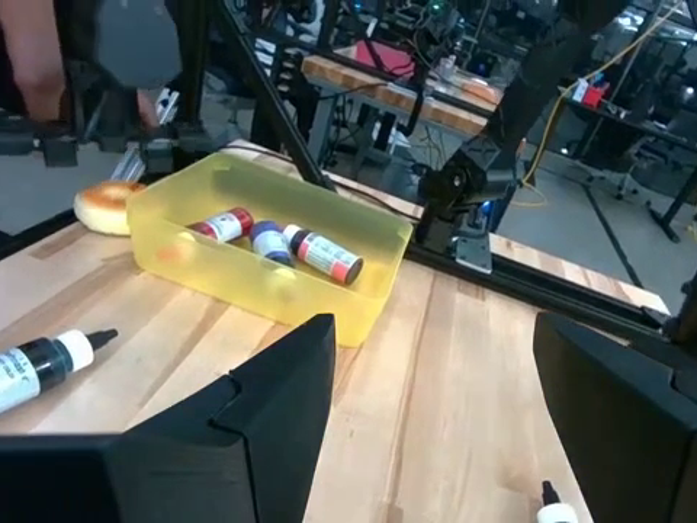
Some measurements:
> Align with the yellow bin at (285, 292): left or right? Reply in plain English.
With the gripper as reference, the yellow bin sits to the left.
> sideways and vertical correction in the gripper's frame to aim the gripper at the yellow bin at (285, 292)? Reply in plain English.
The sideways and vertical offset from the gripper's axis to the yellow bin at (285, 292) is 118mm to the left and 125mm down.
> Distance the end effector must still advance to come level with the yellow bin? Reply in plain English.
Along the gripper's pointing direction, the yellow bin lies ahead of the fingertips by 296mm.
